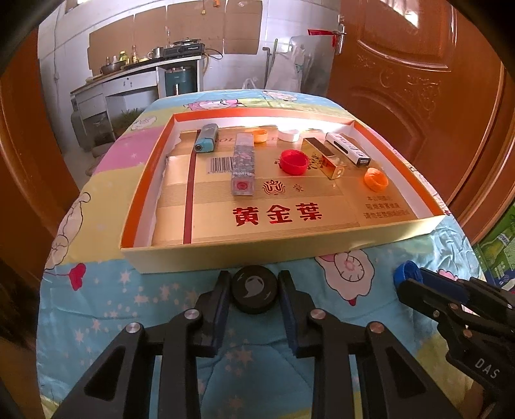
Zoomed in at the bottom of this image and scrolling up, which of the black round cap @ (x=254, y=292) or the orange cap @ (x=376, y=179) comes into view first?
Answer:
the black round cap
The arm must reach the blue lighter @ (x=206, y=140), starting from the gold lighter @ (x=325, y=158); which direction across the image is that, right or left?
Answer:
left
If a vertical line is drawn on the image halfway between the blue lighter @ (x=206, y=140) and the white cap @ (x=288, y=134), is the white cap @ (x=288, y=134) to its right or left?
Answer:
right
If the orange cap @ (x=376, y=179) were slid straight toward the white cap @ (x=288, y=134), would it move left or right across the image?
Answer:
left
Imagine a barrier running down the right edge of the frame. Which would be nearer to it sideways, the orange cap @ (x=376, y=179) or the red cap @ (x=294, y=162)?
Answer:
the orange cap
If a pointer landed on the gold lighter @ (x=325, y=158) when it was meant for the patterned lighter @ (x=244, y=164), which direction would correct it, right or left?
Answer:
left
